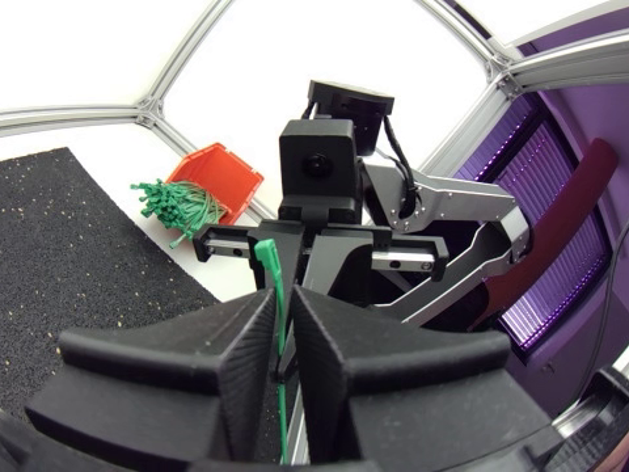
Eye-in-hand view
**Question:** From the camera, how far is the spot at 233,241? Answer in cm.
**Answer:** 19.2

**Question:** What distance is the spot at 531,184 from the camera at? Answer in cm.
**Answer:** 224.3

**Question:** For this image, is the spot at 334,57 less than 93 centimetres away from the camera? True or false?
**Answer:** true

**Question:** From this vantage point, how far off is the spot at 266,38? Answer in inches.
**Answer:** 25.4

